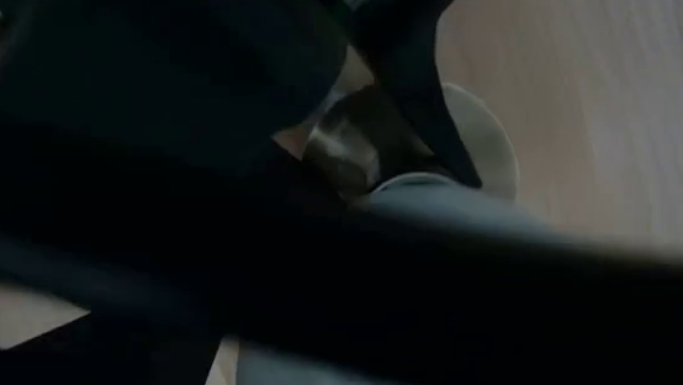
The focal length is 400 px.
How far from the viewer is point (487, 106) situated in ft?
0.552

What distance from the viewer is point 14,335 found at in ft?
0.777

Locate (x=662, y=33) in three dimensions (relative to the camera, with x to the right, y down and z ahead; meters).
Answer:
(0.124, -0.061, 0.156)

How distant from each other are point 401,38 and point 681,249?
0.534ft

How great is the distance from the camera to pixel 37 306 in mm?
230

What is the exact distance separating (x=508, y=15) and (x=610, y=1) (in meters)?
0.038

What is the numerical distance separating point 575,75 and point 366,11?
0.108m

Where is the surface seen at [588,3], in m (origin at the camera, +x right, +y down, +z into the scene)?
(0.097, -0.074, 0.158)

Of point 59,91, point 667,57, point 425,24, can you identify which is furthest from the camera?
point 667,57

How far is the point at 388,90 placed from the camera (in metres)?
0.109

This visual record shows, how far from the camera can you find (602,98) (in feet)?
0.532

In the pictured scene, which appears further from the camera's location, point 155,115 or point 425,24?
point 425,24

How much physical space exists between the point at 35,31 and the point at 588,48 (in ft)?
0.593

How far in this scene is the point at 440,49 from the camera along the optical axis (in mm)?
168

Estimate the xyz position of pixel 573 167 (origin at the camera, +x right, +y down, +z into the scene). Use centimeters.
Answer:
(9.8, -1.1, 17.1)

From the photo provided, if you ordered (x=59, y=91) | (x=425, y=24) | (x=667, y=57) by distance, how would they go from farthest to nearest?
(x=667, y=57) > (x=425, y=24) > (x=59, y=91)

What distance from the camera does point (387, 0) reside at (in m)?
0.098

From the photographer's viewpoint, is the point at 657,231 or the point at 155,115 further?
the point at 657,231

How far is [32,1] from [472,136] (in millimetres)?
151

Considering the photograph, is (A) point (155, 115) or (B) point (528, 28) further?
(B) point (528, 28)

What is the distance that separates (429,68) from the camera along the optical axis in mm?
109

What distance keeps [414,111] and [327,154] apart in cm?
4.7

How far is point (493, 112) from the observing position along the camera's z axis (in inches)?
6.67
